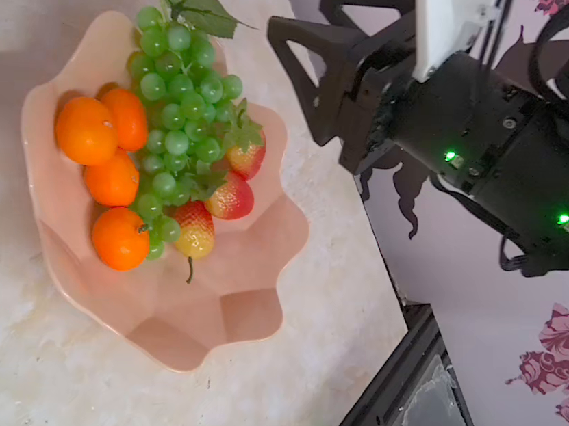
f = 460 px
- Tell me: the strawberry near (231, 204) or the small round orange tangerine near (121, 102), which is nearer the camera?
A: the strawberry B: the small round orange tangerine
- B
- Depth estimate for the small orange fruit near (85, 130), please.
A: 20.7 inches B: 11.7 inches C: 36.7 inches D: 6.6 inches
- B
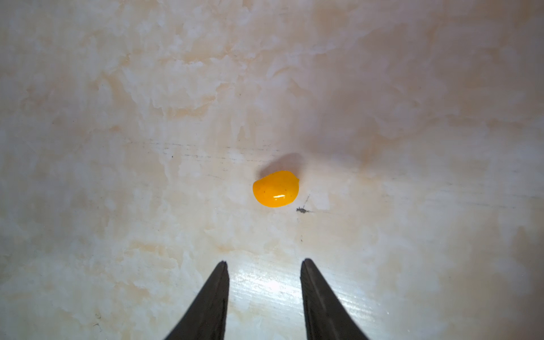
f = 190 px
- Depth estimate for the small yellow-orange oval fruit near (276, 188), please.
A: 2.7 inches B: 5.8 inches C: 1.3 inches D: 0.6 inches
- B
